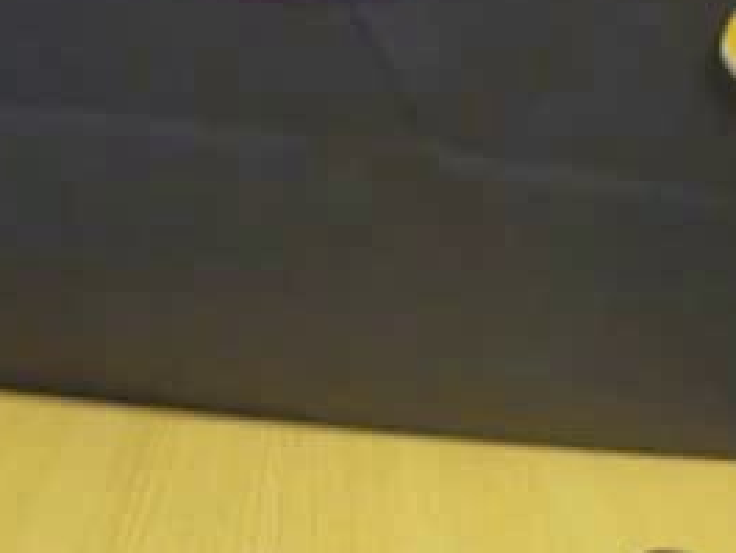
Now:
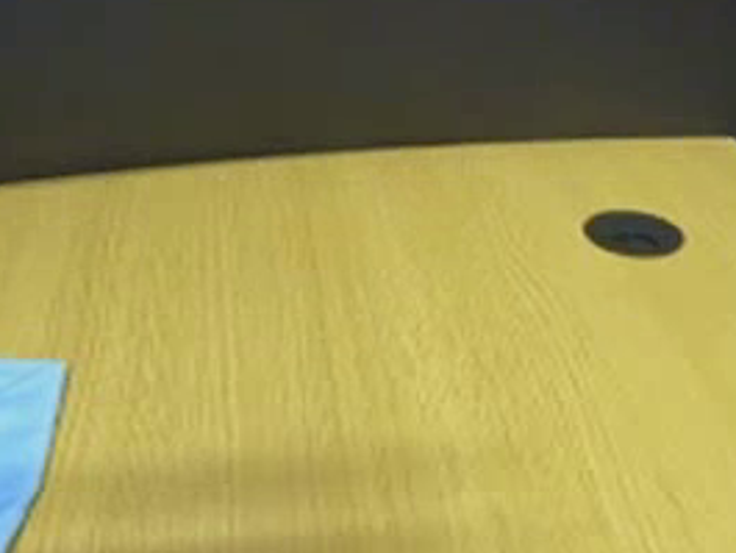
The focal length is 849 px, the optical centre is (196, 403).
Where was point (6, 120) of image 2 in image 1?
[66, 329]
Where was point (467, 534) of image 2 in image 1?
out of view
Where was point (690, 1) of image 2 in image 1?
out of view
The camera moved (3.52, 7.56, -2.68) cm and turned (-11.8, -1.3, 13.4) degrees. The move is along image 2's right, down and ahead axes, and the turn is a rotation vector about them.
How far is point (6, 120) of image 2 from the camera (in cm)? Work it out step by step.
Same point in image 1: (66, 329)
Lens distortion: too large to triangulate
Estimated depth: about 50.9 cm
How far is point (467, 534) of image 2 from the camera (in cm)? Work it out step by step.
Same point in image 1: out of view, so can't triangulate
Estimated depth: about 29.8 cm
